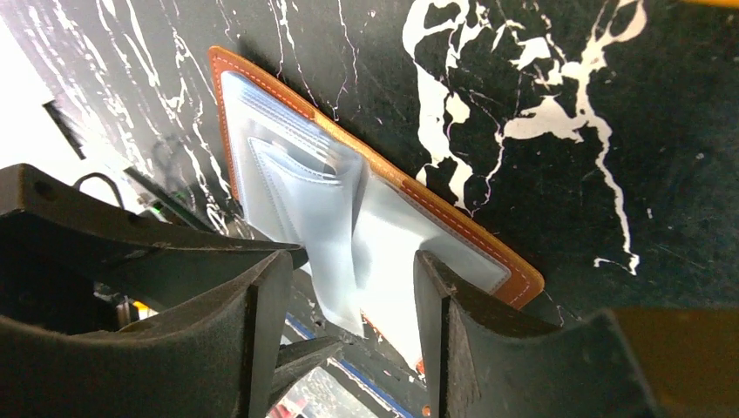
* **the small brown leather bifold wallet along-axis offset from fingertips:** 2.4cm.
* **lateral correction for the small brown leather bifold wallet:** Left: 0.9cm.
